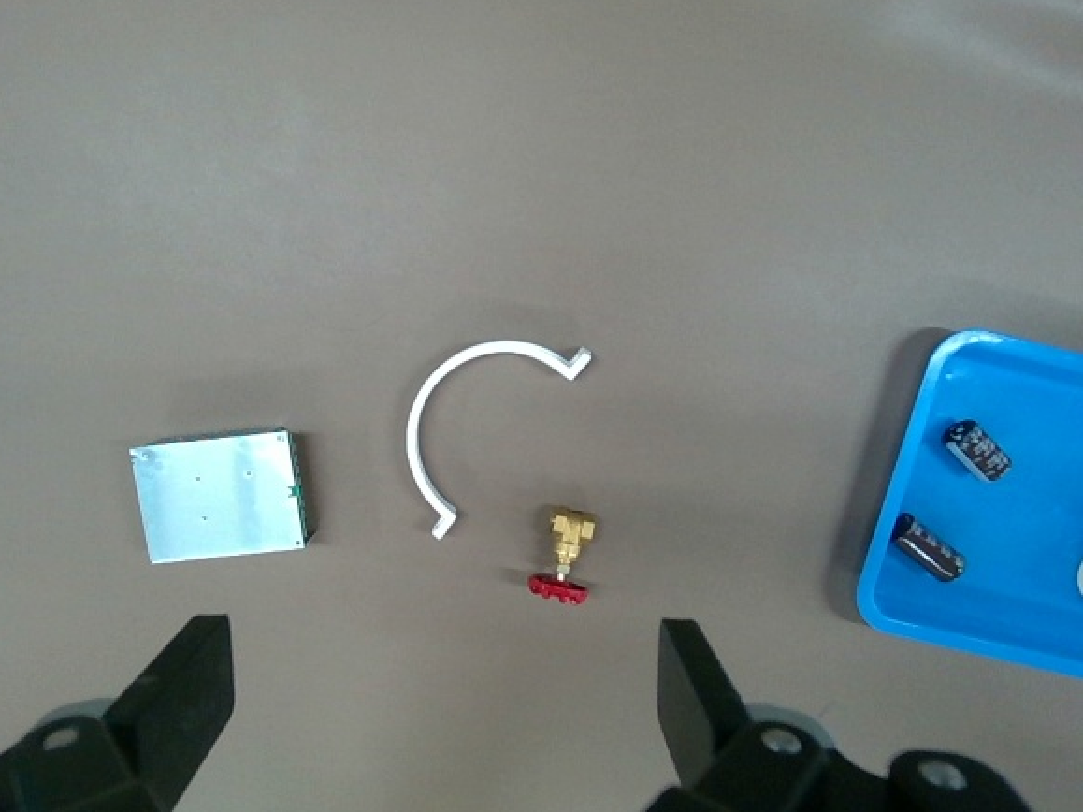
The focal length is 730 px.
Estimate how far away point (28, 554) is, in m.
0.63
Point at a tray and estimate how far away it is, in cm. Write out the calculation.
Position in the image: (1014, 609)
Edge pixels: (965, 650), (1035, 342)
Size in the image = √((1035 - 965)² + (650 - 342)²) = 316 px
True size ≈ 26.5 cm
Depth = focal length × true size / size in the image = 730 × 26.5 / 316 = 61.2 cm
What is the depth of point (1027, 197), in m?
0.59
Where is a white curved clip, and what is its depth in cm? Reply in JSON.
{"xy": [569, 367], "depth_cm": 58.9}
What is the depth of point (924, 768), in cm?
9.7
